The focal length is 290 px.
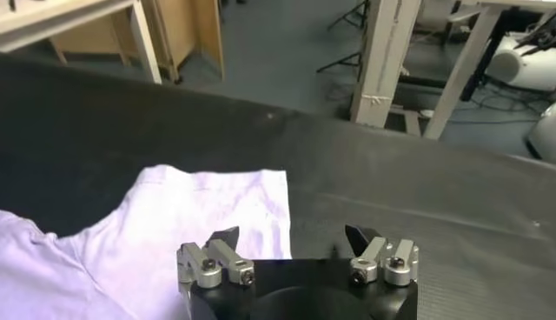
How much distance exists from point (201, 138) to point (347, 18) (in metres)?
3.346

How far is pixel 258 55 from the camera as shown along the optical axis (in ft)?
8.032

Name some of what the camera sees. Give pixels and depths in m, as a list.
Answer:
- sleeve cloth [217,217]: 0.249 m

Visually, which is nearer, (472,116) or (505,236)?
(505,236)

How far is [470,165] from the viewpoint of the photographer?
30.5 cm

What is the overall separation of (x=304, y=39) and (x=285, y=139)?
266.4cm

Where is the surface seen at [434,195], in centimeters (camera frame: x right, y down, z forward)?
(14.9, 2.9, 27.4)

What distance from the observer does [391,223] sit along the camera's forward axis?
25.1 cm

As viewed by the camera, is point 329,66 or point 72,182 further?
point 329,66

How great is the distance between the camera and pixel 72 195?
0.266 metres

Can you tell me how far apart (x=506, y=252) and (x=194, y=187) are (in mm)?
275

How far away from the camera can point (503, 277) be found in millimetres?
217

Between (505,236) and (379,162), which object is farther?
(379,162)

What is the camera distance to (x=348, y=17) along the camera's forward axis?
125.07 inches

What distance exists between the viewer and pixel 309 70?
2266 mm

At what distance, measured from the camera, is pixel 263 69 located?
225.9 cm

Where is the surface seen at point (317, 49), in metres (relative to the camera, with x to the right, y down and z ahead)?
(0.336, -1.033, 2.551)

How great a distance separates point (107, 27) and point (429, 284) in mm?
2339
